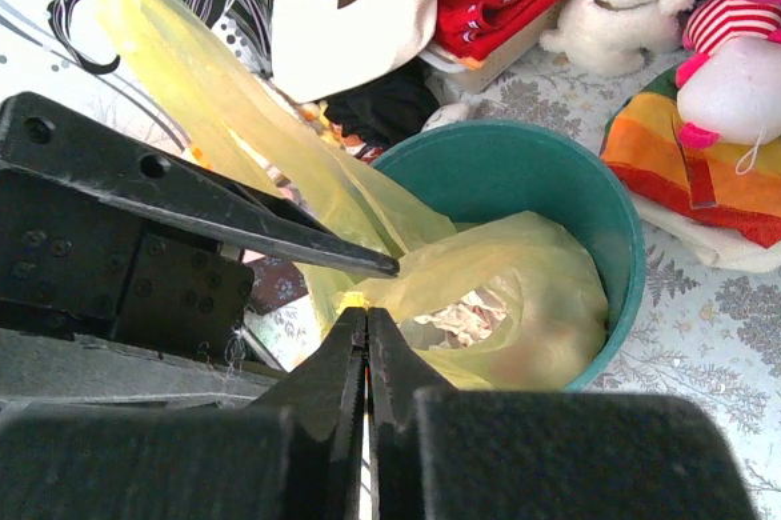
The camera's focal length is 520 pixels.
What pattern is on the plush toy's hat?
red and white stripes
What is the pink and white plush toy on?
The pink and white plush toy is on a rainbow-coloured striped cloth item.
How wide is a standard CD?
A standard CD is 12 centimetres across.
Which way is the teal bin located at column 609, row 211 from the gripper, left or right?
right
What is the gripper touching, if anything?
a translucent yellow plastic bag
